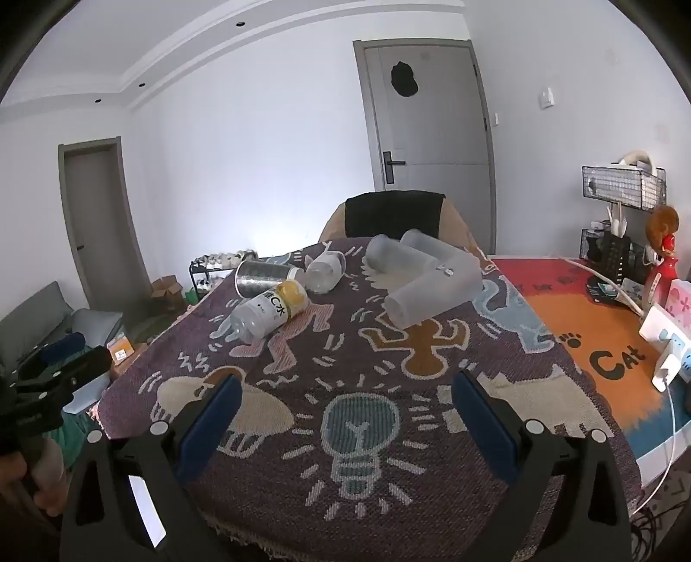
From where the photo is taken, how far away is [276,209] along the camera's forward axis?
197.1 centimetres

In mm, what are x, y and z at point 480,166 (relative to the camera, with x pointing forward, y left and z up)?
(1565, -975, 936)

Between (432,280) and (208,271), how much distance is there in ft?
6.997

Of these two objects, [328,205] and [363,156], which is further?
[328,205]

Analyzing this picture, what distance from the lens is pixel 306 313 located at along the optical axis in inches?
18.99

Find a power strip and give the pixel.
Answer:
(670, 346)

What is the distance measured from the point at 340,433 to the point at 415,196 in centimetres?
74.4

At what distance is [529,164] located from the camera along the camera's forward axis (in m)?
1.024

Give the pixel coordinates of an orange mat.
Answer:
[604,346]

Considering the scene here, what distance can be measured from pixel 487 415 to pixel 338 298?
1.471 ft

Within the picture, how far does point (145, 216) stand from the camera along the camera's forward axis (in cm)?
215.7

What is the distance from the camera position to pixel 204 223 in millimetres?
2117

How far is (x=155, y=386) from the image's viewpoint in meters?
0.316

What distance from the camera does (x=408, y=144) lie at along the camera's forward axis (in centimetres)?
159.9

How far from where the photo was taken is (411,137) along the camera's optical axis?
157.2 centimetres

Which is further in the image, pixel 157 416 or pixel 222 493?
pixel 157 416

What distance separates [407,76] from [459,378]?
2062 mm

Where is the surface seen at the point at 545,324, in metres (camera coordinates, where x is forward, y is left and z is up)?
(0.324, -0.310, -0.043)

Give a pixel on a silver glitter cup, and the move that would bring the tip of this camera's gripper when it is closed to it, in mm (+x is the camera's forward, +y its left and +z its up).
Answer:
(263, 276), offset (397, 168, 77)

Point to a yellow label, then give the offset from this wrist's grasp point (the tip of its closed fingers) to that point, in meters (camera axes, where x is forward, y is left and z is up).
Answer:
[292,296], offset (0.310, 0.089, 0.037)

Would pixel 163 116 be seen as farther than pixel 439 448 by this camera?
Yes
